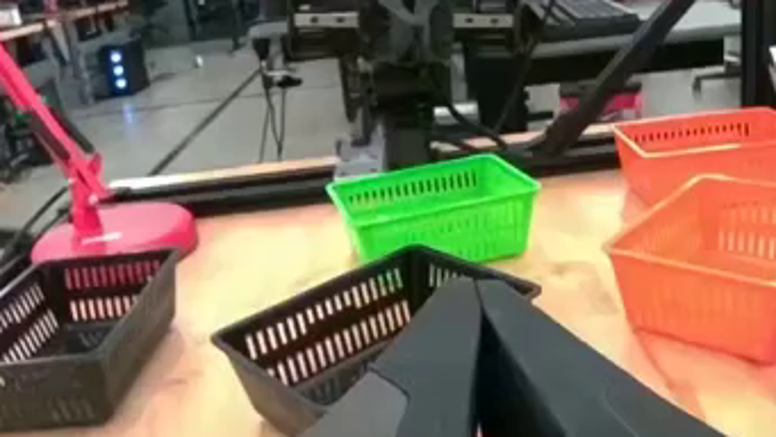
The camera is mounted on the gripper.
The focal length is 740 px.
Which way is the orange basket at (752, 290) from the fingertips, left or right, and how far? 0.181m to the right.
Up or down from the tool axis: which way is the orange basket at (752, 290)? Down.
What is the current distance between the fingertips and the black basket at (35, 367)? 0.383m.
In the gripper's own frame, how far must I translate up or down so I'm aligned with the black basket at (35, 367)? 0.178m down.
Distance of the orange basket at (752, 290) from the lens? 0.402m.
